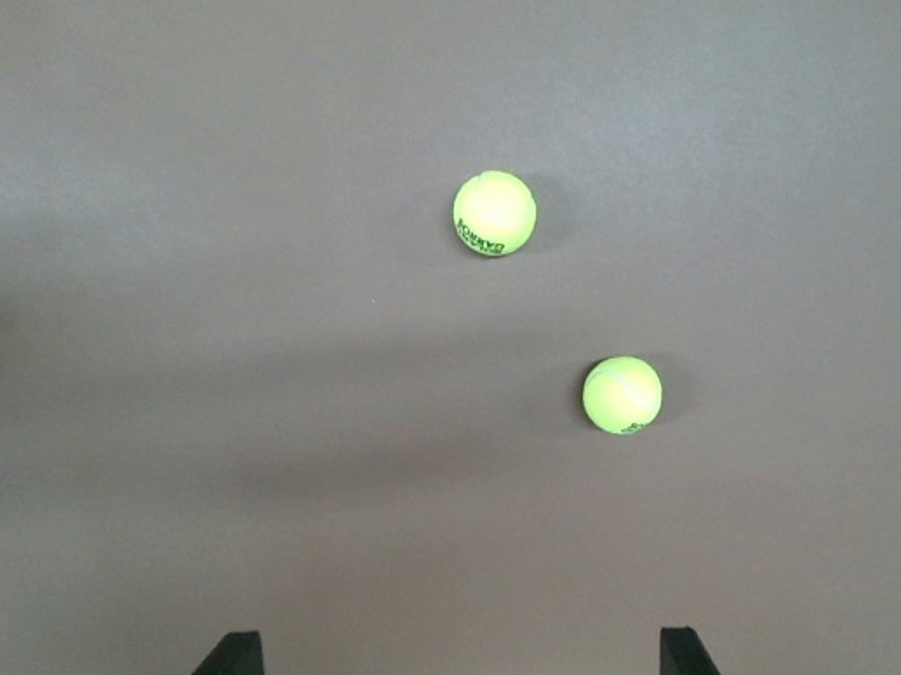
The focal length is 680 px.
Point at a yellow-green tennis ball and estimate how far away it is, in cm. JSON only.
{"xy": [493, 209], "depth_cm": 53.0}
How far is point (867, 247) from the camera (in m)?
0.58
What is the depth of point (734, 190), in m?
0.57
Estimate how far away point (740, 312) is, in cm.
60.1
